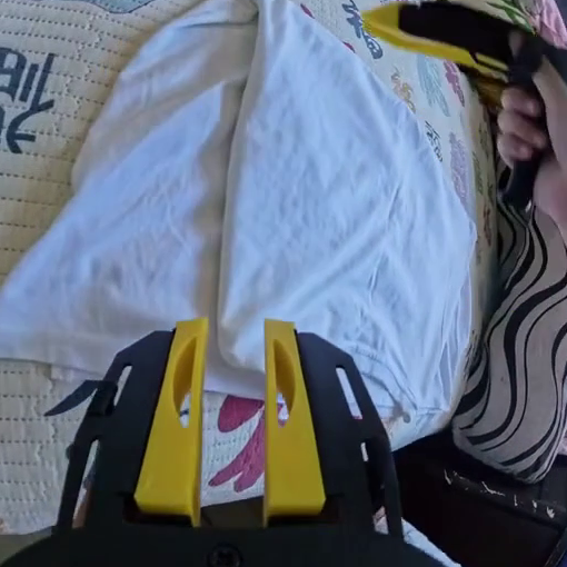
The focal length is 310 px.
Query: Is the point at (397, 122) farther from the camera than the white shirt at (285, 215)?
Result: yes
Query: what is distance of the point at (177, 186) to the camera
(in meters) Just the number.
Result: 0.170
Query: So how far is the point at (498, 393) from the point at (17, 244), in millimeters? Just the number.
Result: 740
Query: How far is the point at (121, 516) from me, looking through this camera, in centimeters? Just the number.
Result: 4.7
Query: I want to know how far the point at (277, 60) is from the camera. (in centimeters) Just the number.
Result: 19.9
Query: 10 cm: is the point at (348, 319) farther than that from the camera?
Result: yes
